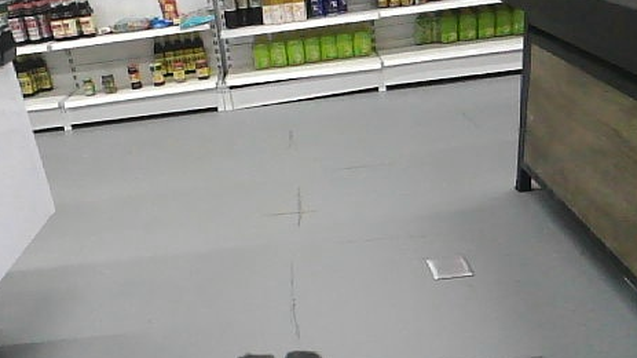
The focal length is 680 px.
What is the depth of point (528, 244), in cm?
208.2
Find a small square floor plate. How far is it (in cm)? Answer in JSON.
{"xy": [453, 266], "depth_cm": 202.2}
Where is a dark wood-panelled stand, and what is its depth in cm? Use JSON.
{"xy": [618, 121], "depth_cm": 162.6}
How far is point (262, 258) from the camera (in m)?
2.232
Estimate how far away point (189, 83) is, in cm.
396.5
